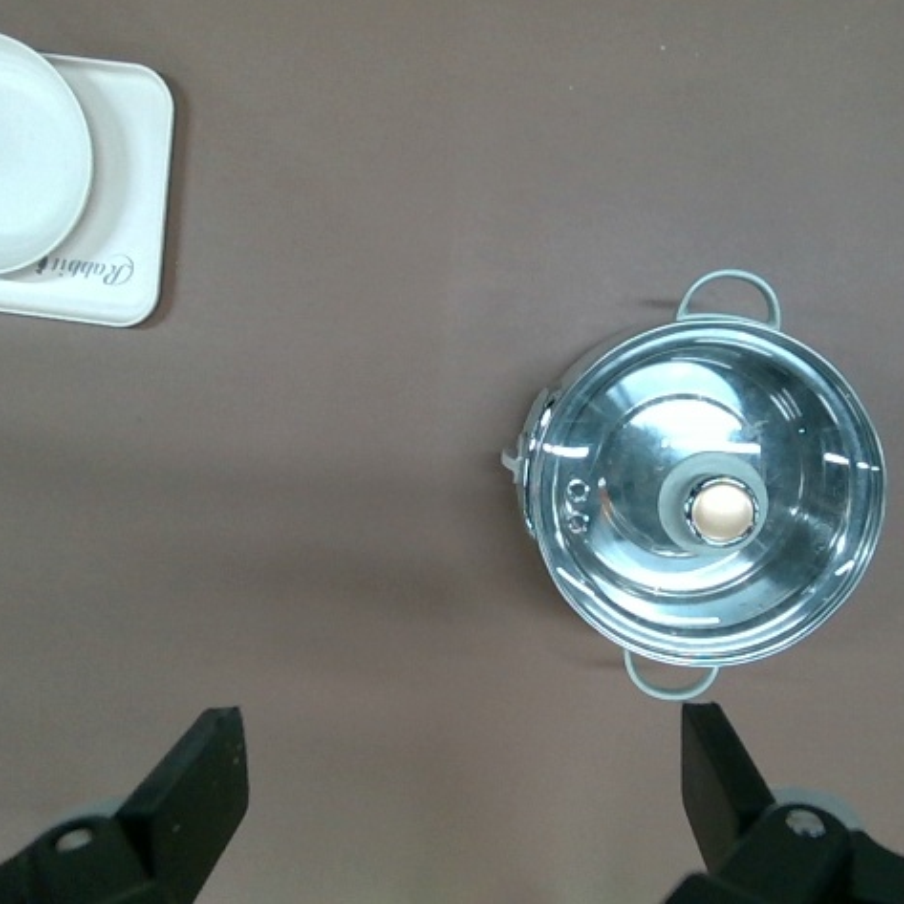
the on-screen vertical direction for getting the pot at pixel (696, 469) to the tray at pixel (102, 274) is up
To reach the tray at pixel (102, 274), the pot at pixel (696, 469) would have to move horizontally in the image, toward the left.
